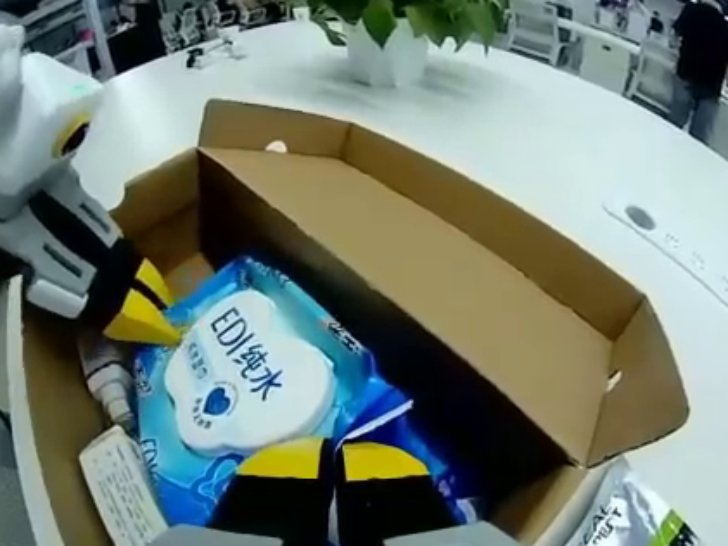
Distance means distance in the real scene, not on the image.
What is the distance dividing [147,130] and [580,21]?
5.397 metres

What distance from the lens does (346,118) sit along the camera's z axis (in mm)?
477

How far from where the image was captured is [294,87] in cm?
59.5

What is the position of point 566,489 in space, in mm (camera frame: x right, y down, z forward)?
(64, 65, 85)

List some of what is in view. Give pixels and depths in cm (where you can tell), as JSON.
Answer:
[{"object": "white round table", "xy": [711, 304]}, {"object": "open cardboard shoe box", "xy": [469, 277], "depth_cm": 19.8}]

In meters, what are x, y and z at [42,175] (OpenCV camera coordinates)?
(-0.151, -0.048, 0.118)

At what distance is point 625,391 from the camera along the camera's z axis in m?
0.120

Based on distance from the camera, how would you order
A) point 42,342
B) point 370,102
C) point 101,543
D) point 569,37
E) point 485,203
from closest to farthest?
point 101,543
point 42,342
point 485,203
point 370,102
point 569,37

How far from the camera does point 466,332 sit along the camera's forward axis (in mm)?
136

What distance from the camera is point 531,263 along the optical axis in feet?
0.791

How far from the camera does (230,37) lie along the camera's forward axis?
92.0 centimetres

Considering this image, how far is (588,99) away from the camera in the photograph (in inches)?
23.42

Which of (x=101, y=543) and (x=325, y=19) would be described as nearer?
(x=101, y=543)

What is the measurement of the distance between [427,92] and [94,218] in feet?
1.764

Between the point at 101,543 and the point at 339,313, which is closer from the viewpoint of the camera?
the point at 101,543

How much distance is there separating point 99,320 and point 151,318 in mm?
31

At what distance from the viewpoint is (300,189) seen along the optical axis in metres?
0.223

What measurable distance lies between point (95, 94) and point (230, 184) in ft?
0.351
